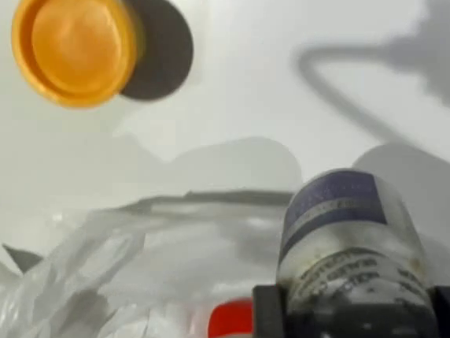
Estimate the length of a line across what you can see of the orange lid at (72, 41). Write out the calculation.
Actual size: about 5.0 cm
Edges: (12, 41), (136, 41)
Apparent size = 136 - 12 = 124 px
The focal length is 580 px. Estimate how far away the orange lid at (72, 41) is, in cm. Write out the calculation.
Distance from the camera = focal length * actual size / apparent size = 580 * 5.0 / 124 = 23.4 cm
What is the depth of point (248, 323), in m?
0.309
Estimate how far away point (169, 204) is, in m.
0.320
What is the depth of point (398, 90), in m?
0.286
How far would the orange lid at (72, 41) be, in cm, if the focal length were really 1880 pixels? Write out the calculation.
Distance from the camera = focal length * actual size / apparent size = 1880 * 5.0 / 124 = 75.8 cm
